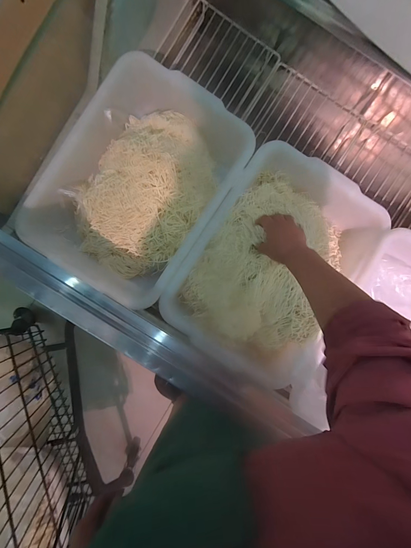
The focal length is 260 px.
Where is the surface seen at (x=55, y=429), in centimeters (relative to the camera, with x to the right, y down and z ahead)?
(-43.4, 44.8, 73.9)

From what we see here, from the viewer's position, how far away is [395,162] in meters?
0.77

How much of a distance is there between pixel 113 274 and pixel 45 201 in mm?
230

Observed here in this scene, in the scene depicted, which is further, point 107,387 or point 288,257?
point 107,387

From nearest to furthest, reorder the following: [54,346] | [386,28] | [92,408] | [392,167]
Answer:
[386,28], [392,167], [54,346], [92,408]

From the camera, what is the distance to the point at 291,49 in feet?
2.49

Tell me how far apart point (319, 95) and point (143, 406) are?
1473mm

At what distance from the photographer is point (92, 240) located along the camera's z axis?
0.65 m

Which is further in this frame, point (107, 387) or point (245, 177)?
point (107, 387)

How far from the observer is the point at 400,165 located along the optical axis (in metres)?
0.77

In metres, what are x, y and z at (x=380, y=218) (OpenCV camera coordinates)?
(0.419, -0.133, 0.613)

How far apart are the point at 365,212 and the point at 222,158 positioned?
38.2cm

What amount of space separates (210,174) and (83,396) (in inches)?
44.76

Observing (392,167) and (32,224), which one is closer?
(32,224)

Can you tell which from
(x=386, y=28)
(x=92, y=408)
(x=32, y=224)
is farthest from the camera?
(x=92, y=408)

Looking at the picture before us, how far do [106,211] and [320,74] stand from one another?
2.444ft

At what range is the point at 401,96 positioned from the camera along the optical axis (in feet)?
2.36

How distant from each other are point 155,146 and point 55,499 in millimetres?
939

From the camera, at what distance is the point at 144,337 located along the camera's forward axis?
481mm

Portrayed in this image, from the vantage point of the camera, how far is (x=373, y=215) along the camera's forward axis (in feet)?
2.04

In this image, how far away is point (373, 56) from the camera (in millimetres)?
466

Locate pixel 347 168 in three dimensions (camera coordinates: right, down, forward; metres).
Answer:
(0.433, -0.319, 0.778)

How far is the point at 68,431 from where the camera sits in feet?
2.63
